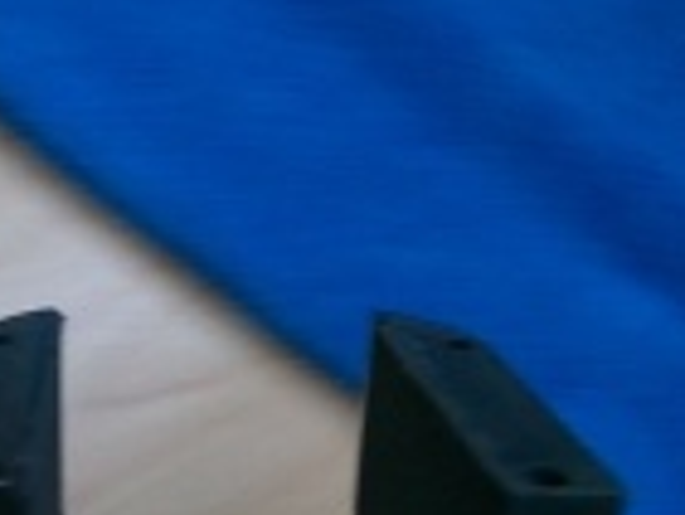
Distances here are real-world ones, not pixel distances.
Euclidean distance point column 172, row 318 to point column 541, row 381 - 6.2 cm
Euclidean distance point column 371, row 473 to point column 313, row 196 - 9.2 cm
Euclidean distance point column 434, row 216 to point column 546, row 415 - 11.0 cm
